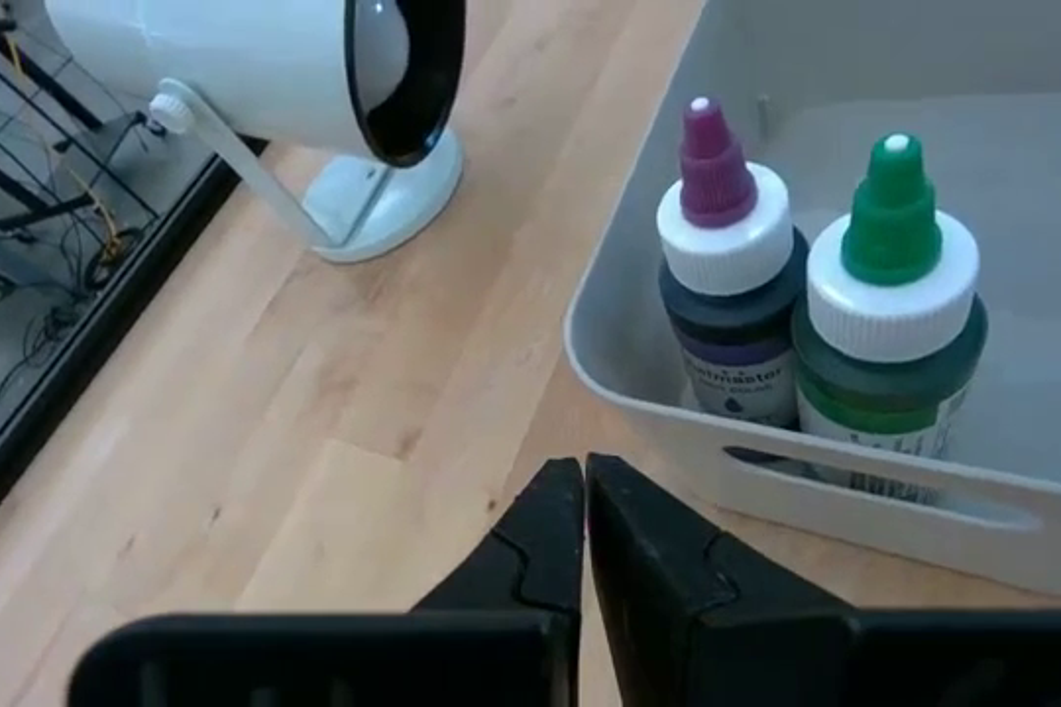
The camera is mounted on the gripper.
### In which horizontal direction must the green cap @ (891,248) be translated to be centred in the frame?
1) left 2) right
1) left

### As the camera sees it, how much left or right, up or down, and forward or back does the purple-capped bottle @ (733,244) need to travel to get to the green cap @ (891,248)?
right 1.8 centimeters, down 0.5 centimeters and back 2.4 centimeters

